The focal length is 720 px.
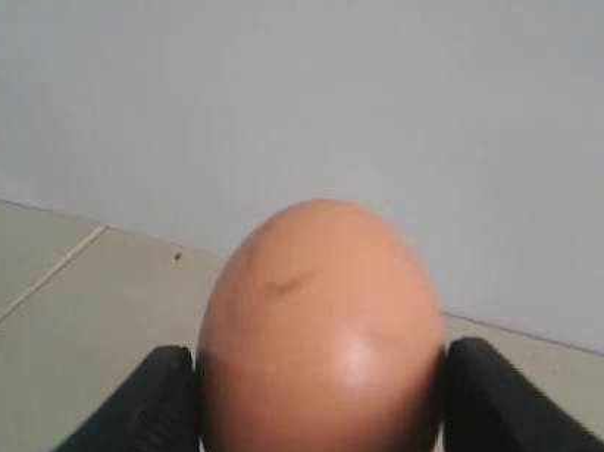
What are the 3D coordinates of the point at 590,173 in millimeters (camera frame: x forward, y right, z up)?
(276, 110, 20)

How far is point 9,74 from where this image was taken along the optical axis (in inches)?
20.24

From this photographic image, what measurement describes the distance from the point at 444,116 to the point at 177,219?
0.28 meters

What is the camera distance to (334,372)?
103 millimetres

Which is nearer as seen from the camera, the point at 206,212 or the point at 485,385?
the point at 485,385

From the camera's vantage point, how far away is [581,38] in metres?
0.24

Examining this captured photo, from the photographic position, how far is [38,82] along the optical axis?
0.50m

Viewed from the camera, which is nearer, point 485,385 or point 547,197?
point 485,385

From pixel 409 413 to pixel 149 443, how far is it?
3.8cm

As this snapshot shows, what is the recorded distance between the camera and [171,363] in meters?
0.11

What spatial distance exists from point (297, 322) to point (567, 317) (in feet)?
0.92

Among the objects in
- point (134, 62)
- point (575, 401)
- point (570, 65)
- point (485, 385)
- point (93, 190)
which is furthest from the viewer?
point (93, 190)

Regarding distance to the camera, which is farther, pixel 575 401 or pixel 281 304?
pixel 575 401

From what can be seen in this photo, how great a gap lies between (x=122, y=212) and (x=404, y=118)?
1.096 feet

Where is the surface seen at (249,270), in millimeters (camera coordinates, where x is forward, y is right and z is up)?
(112, -8, -7)

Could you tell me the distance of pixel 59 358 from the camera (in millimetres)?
533

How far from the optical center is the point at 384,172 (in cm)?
34.7

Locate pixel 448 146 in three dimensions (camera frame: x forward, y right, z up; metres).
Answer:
(0.308, 0.063, 0.034)

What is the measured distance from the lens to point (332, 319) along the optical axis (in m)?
0.10

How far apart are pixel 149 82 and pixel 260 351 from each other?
334mm

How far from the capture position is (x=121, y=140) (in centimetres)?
48.5

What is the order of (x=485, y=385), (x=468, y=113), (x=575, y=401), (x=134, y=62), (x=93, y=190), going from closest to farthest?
1. (x=485, y=385)
2. (x=468, y=113)
3. (x=575, y=401)
4. (x=134, y=62)
5. (x=93, y=190)

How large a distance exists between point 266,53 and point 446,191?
0.344 feet
